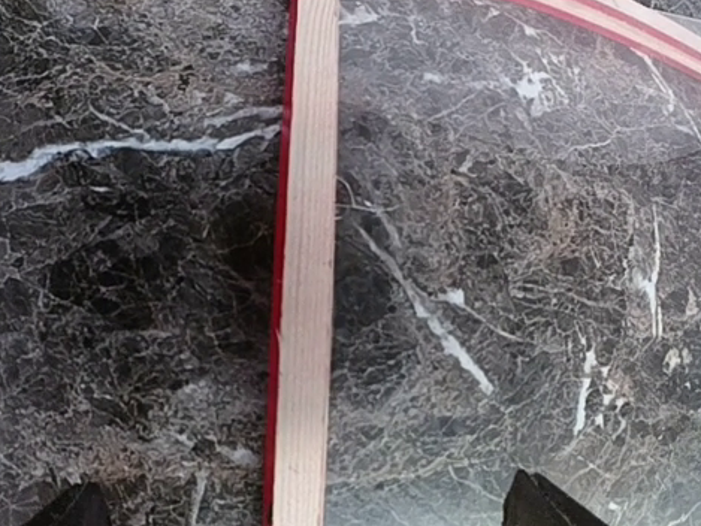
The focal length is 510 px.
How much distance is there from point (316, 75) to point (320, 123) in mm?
20

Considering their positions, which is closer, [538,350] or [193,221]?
[193,221]

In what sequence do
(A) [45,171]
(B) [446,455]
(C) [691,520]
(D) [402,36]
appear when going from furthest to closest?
(C) [691,520], (D) [402,36], (B) [446,455], (A) [45,171]

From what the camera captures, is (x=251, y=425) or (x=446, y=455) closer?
(x=251, y=425)

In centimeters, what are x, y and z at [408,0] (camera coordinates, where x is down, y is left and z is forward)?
(-11.9, -2.9, 21.3)

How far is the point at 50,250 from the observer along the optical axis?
153 millimetres

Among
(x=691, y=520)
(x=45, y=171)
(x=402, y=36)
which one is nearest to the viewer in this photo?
(x=45, y=171)

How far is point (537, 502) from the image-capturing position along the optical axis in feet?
0.279

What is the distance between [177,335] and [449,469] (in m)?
0.115

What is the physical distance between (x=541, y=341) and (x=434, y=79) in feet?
0.396

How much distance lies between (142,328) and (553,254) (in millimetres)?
171

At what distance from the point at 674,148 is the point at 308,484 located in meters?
0.271

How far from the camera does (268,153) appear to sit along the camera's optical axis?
0.597ft

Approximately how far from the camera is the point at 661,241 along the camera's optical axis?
245mm

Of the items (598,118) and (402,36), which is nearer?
(402,36)

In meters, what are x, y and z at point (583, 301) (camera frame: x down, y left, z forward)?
(0.018, -0.107, 0.220)

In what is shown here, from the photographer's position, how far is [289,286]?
0.166 metres

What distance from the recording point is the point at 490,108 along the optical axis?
217 millimetres

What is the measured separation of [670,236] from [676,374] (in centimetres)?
7.4

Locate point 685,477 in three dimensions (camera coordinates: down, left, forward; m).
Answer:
(0.122, -0.193, 0.234)

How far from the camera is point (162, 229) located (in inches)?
6.56

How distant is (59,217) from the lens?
15.5cm

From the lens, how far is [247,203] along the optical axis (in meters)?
0.177
